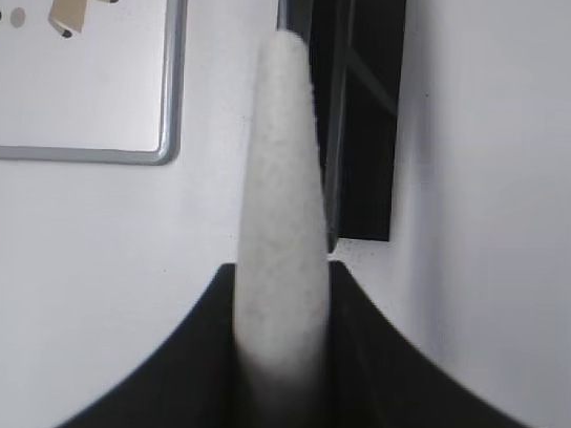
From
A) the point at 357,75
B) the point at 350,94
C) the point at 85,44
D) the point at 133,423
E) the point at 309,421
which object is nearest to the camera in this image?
the point at 133,423

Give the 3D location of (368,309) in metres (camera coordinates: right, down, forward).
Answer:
(0.016, 0.018, 0.097)

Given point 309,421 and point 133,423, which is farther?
point 309,421

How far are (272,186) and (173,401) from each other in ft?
0.15

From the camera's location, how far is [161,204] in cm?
33.6

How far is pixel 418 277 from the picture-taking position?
31.5 cm

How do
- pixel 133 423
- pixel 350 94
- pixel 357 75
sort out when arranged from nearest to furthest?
1. pixel 133 423
2. pixel 357 75
3. pixel 350 94

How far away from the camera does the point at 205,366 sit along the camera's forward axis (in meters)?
0.08

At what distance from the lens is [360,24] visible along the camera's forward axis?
0.31 meters

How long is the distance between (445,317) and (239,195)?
14.7 centimetres

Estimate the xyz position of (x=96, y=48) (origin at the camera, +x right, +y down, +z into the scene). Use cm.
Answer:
(-12.3, -10.7, 33.4)

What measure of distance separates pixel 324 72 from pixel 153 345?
223 millimetres

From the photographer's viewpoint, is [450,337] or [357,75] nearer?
[357,75]

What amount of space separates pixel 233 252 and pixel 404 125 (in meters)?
0.13

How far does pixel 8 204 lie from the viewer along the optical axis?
0.35 metres

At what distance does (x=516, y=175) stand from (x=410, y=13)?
0.12 m

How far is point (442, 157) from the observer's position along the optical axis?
31.2 centimetres

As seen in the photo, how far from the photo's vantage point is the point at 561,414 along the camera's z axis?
30.7cm

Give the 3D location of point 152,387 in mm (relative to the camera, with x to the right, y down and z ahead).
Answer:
(-18, 24, 73)

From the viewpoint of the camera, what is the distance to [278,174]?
10.2cm

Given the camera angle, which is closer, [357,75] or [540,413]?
[357,75]

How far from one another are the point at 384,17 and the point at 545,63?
9.8 centimetres

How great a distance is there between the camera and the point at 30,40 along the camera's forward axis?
1.115ft
